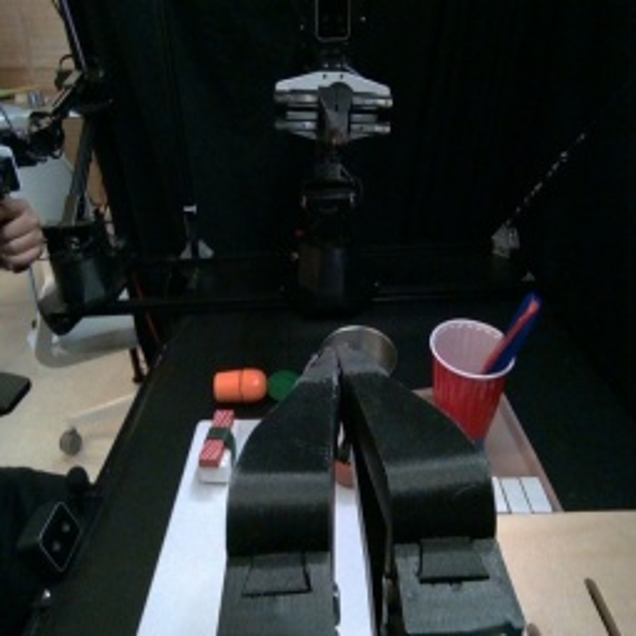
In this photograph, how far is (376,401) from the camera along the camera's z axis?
3.92 inches

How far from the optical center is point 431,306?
0.79 m

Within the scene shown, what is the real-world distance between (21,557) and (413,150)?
2.821ft

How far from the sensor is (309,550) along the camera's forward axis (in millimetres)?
71

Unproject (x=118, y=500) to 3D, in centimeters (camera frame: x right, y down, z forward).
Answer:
(-25.1, 17.1, 48.7)

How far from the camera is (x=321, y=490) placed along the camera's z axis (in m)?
0.07

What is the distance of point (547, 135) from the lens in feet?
2.52

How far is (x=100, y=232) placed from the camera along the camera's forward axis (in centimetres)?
70.2

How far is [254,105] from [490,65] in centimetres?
51.3

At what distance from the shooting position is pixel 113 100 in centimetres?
77.1

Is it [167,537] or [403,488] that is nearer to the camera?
[403,488]

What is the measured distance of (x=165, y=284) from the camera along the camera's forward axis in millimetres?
872

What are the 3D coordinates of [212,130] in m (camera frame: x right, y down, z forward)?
(-0.232, -0.313, 0.860)

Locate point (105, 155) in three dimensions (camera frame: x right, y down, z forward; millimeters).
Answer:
(-439, -255, 803)

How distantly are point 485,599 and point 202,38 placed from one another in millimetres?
917

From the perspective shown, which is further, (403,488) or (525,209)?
(525,209)

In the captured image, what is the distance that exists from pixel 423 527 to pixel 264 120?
876mm

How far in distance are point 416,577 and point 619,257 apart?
70.1cm

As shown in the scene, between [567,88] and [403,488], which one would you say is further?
[567,88]

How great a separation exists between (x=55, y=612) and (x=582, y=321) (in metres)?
0.82

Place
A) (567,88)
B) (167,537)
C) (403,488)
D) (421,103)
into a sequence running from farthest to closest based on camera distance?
(421,103) → (567,88) → (167,537) → (403,488)

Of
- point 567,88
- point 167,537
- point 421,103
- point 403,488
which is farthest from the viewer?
point 421,103

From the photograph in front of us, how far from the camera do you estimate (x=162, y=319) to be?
31.66 inches
